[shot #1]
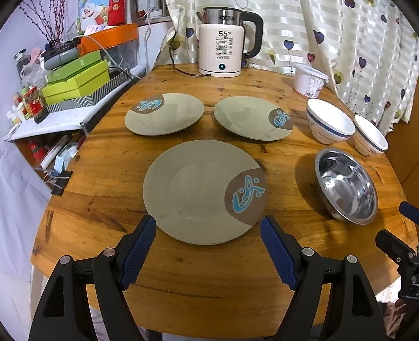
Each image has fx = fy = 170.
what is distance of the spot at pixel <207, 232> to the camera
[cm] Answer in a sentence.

In camera coordinates, the spot at pixel <207, 232> has a depth of 16.4 centimeters.

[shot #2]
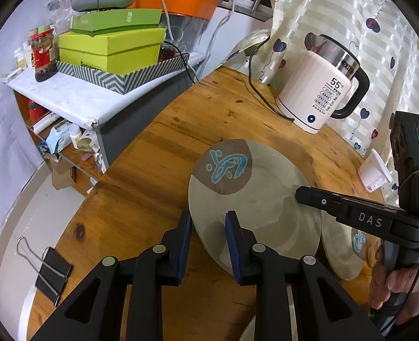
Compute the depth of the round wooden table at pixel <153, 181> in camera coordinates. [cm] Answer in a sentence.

Looking through the camera, the round wooden table at pixel <153, 181> is about 16.5 centimeters away.

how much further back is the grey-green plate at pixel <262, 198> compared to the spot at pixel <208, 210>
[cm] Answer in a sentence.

Along the optical axis, the grey-green plate at pixel <262, 198> is offset behind the spot at pixel <208, 210> by 3.4 centimeters.

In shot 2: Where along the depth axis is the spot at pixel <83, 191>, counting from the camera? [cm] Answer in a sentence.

The spot at pixel <83, 191> is at a depth of 68.7 centimeters.

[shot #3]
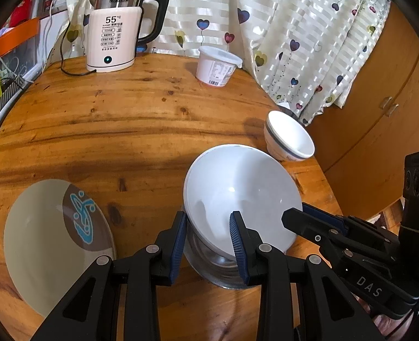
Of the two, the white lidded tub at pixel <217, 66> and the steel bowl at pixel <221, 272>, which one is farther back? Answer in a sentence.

Looking at the white lidded tub at pixel <217, 66> and the steel bowl at pixel <221, 272>, the one further back is the white lidded tub.

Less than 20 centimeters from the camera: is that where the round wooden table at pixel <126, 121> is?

no

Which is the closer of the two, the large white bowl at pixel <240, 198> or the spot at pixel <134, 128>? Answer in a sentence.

For the large white bowl at pixel <240, 198> versus the spot at pixel <134, 128>, closer to the camera is the large white bowl at pixel <240, 198>.

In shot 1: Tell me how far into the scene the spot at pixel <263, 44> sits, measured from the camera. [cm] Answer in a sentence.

The spot at pixel <263, 44> appears at a camera distance of 50.9 centimeters.

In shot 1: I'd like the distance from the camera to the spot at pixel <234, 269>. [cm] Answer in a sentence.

Measured from the camera, the spot at pixel <234, 269> is 14.8 centimeters away.

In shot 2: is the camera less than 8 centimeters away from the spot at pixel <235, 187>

no

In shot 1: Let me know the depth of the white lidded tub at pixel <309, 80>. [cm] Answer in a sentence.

Along the camera's viewing axis, the white lidded tub at pixel <309, 80> is 38.2 centimeters out.

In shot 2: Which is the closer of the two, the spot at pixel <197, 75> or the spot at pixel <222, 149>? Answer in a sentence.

Of the spot at pixel <222, 149> and the spot at pixel <197, 75>, the one nearer the lens is the spot at pixel <222, 149>.

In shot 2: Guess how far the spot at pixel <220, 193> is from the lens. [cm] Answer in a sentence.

From the look of it, the spot at pixel <220, 193> is 15.2 centimeters from the camera.

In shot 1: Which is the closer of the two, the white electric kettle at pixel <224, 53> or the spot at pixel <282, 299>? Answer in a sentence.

Of the white electric kettle at pixel <224, 53> and the spot at pixel <282, 299>, the camera is closer to the spot at pixel <282, 299>.

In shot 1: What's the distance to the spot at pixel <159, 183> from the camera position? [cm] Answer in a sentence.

From the look of it, the spot at pixel <159, 183> is 19.9 centimeters from the camera.

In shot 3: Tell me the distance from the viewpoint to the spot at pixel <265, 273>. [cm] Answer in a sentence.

From where the picture was taken, the spot at pixel <265, 273> is about 6.4 centimeters away.

